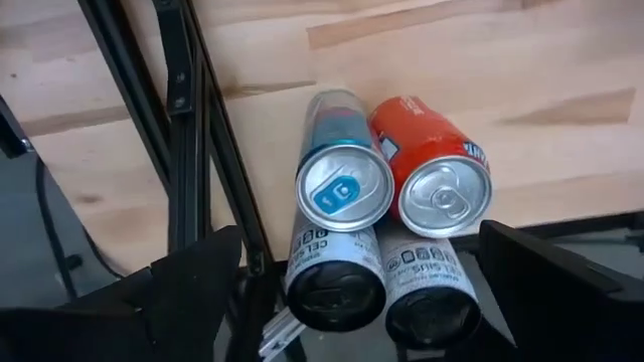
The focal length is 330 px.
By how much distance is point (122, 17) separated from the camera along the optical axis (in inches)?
9.72

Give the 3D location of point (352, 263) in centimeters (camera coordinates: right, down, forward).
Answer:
(1.5, 4.3, 17.4)

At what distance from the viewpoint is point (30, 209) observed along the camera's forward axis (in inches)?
51.55

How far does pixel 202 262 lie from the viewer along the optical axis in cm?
8.1

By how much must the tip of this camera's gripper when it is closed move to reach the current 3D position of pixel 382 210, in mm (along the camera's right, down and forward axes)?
(23, -4, 73)

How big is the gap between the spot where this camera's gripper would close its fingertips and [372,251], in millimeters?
81

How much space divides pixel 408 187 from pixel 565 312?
0.400 ft

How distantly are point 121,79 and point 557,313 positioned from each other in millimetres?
308

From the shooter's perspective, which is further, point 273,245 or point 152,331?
point 273,245

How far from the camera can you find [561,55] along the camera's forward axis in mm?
269

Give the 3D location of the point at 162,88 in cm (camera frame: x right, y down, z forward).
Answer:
(-14.0, -8.2, 28.2)

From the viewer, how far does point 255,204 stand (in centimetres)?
33.8

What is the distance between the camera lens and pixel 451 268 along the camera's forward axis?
7.49 inches

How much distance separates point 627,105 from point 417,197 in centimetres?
25.1

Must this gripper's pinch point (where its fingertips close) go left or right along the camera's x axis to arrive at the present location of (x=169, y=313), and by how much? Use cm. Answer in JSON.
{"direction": "left", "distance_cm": 4.3}

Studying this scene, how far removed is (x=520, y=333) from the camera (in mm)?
86

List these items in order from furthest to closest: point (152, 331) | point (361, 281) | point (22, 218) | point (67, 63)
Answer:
point (22, 218) > point (67, 63) > point (361, 281) > point (152, 331)

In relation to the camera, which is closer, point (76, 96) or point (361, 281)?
point (361, 281)

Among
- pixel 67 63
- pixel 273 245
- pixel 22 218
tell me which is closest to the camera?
pixel 67 63

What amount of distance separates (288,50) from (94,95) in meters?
0.18

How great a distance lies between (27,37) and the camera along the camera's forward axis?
261 mm

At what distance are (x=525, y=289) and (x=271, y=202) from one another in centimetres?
28.0

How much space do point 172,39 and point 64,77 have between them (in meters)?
0.12

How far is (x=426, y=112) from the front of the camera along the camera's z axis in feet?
0.75

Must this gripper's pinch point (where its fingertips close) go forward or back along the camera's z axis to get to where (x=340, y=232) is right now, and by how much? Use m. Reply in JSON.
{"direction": "forward", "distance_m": 0.076}

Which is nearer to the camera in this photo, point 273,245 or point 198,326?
point 198,326

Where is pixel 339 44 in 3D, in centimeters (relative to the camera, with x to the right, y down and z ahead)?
(1.3, -11.4, 26.6)
